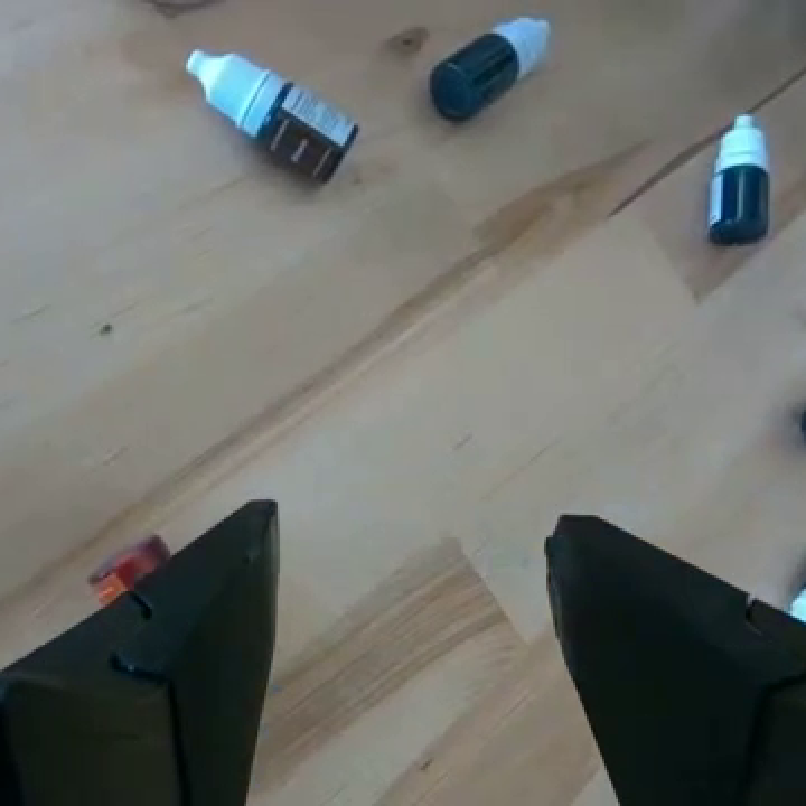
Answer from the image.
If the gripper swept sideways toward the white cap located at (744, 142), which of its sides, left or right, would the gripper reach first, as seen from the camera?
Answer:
left
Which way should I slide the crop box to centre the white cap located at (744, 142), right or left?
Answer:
right
